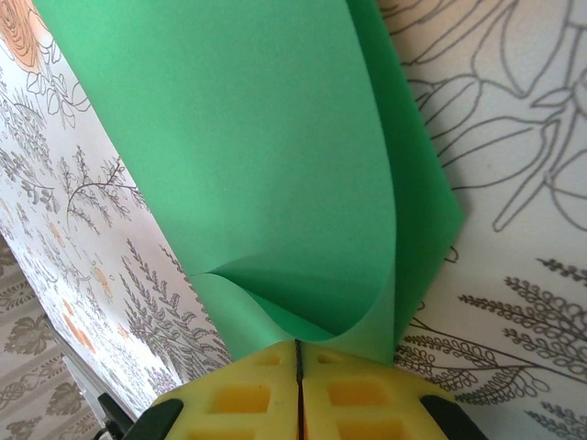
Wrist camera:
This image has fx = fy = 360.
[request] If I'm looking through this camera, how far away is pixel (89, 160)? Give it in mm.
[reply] 136
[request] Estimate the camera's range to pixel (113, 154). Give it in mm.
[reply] 120
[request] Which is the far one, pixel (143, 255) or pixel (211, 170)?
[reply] pixel (143, 255)
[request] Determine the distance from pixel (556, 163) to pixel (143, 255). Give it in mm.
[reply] 137
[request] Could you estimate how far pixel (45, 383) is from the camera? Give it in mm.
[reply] 583
